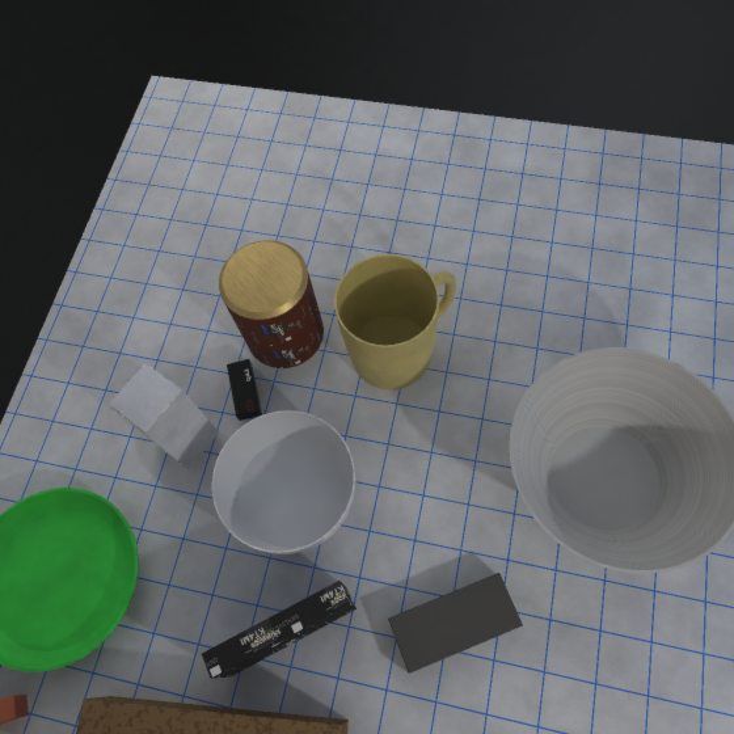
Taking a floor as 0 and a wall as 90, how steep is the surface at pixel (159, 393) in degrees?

0

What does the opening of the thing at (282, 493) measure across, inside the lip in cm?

11

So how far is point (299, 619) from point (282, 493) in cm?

12

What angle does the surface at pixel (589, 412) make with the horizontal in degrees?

60

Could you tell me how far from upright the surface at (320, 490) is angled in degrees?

90

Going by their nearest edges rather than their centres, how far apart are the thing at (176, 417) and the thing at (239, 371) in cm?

2

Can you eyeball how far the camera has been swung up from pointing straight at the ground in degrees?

23

